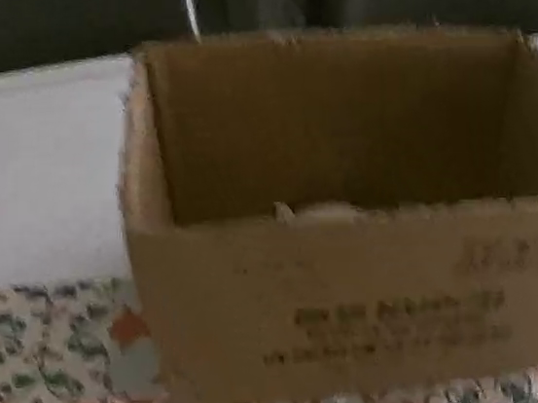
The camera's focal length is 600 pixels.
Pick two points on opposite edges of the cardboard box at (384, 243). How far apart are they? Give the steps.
Physical span ≈ 20.4 cm
Endpoints: (371, 31), (394, 384)
Apparent span = √((394 - 371)² + (384 - 31)²) = 354 px
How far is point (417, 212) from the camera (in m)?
0.23
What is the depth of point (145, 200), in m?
0.26
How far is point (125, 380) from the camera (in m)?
0.36
